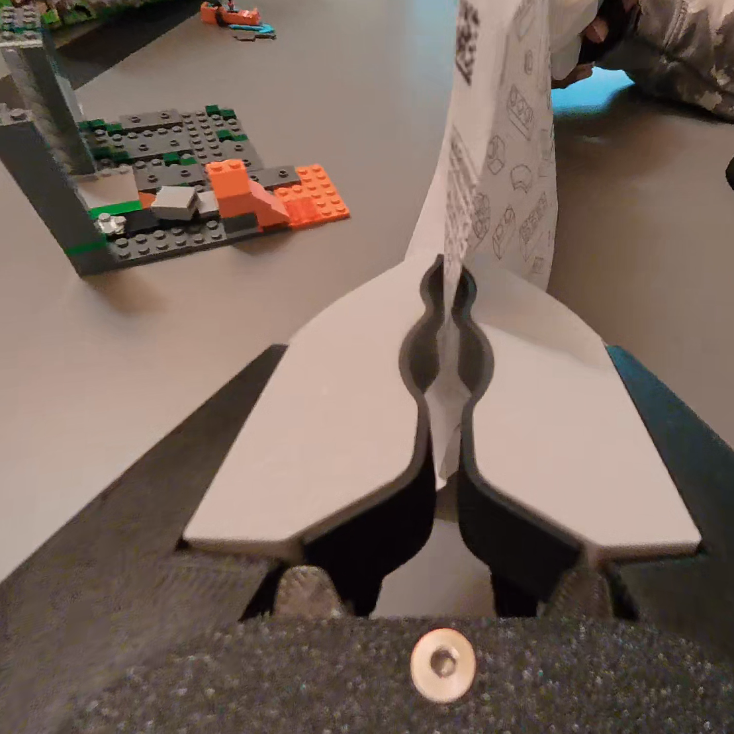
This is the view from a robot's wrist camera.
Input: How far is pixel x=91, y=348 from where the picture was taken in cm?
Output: 23.7
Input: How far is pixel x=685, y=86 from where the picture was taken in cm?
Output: 36.6
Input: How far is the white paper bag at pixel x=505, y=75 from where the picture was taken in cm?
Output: 8.8
